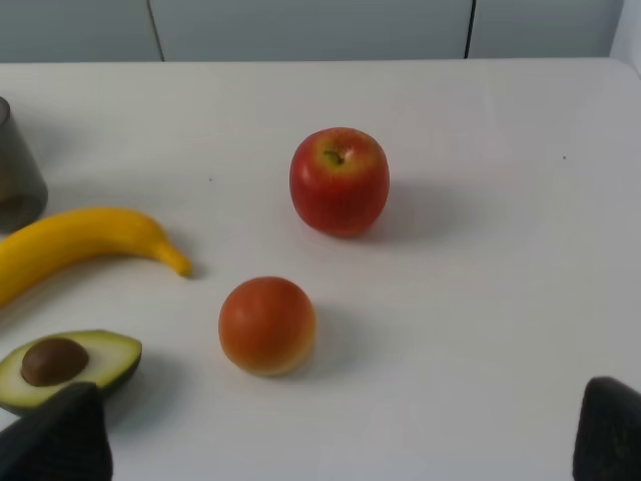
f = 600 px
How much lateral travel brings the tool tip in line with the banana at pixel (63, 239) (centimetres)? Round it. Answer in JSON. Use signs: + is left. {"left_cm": 20}
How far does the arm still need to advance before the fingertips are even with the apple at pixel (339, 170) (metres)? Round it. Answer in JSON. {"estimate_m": 0.33}
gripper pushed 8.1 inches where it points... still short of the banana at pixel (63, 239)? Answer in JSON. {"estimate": true}
